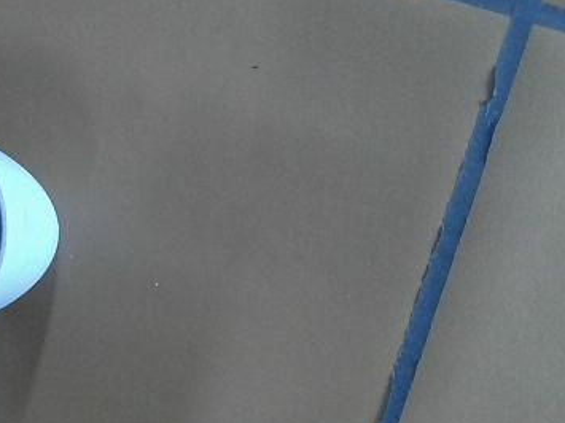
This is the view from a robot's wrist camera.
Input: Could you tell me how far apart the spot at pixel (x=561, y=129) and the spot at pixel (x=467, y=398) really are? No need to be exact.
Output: Approx. 0.13 metres.
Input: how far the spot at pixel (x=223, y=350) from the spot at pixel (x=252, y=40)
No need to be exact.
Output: Approx. 0.15 metres.
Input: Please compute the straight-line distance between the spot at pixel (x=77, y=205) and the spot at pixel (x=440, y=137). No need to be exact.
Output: Approx. 0.17 metres.
